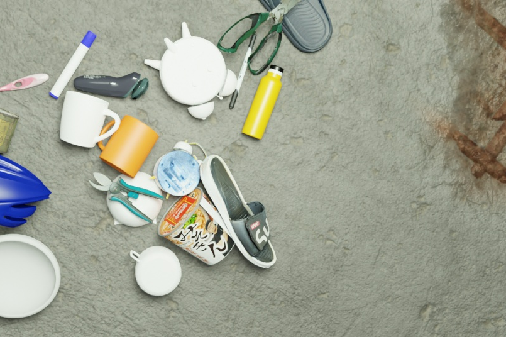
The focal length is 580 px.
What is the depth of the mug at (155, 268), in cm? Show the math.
Edges: (134, 271), (181, 271)
Actual span across the view ≈ 9.6 cm
Span in the image = 181 − 134 = 47 px
Depth = focal length × actual span ÷ span in the image = 580 × 9.6 ÷ 47 = 118.5 cm
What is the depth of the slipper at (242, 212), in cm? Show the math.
Edges: (210, 154), (270, 267)
Actual span across the view ≈ 25.5 cm
Span in the image = √((270 − 210)² + (267 − 154)²) = 128 px
Depth = focal length × actual span ÷ span in the image = 580 × 25.5 ÷ 128 = 115.5 cm
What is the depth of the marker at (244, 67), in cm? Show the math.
Edges: (254, 34), (230, 109)
Actual span across the view ≈ 15.7 cm
Span in the image = √((254 − 230)² + (109 − 34)²) = 79 px
Depth = focal length × actual span ÷ span in the image = 580 × 15.7 ÷ 79 = 115.3 cm
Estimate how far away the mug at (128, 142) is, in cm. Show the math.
Edges: (140, 121), (111, 166)
Actual span across the view ≈ 10.5 cm
Span in the image = √((140 − 111)² + (166 − 121)²) = 54 px
Depth = focal length × actual span ÷ span in the image = 580 × 10.5 ÷ 54 = 112.8 cm
